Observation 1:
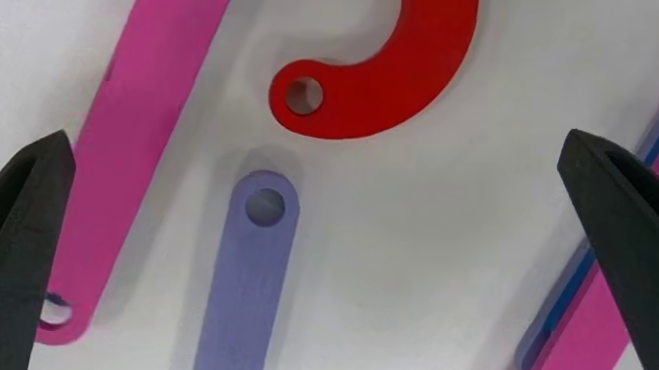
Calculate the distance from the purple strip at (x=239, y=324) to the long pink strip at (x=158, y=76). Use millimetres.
67 mm
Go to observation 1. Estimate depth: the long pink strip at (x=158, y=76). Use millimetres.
144 mm
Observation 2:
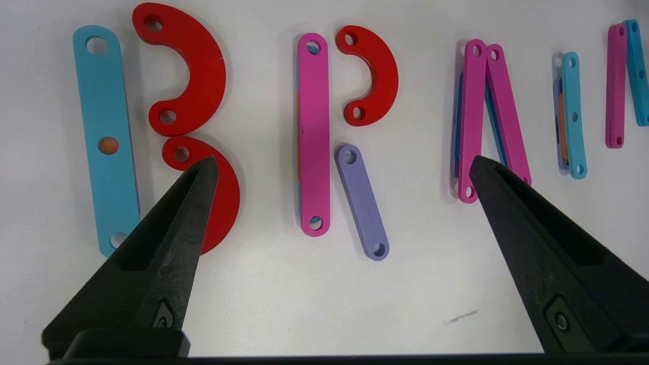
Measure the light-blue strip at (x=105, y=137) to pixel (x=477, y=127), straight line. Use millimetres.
256 mm
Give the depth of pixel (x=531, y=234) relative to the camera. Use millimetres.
86 mm
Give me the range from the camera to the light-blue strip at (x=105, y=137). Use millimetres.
168 mm
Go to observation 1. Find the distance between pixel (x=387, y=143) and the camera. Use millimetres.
169 mm
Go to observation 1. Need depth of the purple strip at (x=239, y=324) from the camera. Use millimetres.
163 mm
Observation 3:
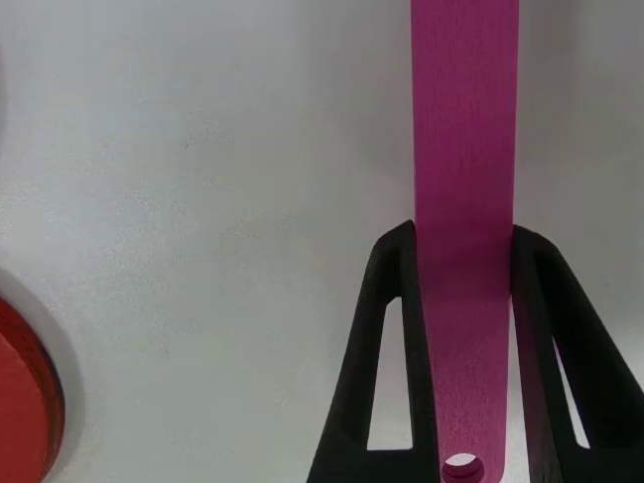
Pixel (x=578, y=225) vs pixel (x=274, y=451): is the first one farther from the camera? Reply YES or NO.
NO
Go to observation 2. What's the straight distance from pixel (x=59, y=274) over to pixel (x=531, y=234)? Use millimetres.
217 mm
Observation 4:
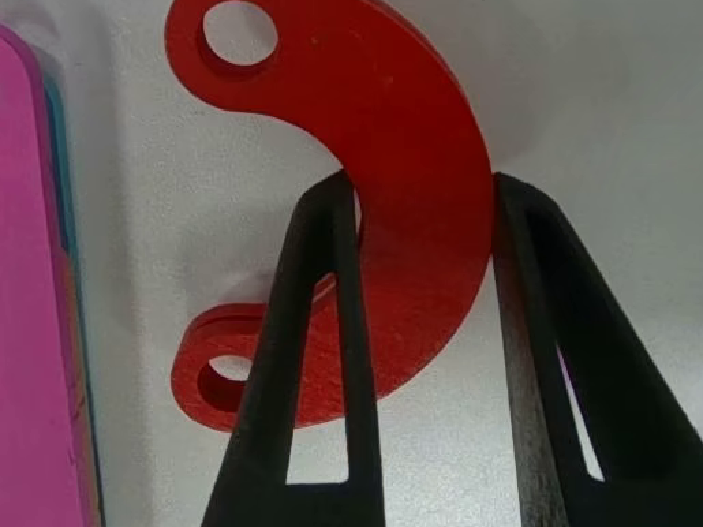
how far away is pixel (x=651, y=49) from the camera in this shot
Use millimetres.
123 mm
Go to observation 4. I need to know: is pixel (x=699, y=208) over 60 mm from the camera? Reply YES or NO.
YES
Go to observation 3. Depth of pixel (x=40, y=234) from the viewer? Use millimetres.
149 mm
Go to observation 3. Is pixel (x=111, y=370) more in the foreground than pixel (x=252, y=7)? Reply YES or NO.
NO
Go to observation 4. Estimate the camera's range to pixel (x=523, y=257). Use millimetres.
103 mm
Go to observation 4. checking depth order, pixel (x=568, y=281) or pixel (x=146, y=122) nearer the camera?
pixel (x=568, y=281)
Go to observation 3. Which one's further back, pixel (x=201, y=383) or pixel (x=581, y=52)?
pixel (x=201, y=383)
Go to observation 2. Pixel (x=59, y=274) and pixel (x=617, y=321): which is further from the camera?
pixel (x=59, y=274)
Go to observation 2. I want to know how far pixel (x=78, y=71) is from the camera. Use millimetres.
162 mm
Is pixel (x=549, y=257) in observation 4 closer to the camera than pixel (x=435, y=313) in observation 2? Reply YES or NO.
YES
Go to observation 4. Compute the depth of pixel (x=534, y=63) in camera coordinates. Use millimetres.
125 mm
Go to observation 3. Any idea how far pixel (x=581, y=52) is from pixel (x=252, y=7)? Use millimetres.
66 mm
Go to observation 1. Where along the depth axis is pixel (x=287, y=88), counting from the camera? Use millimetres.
160 mm
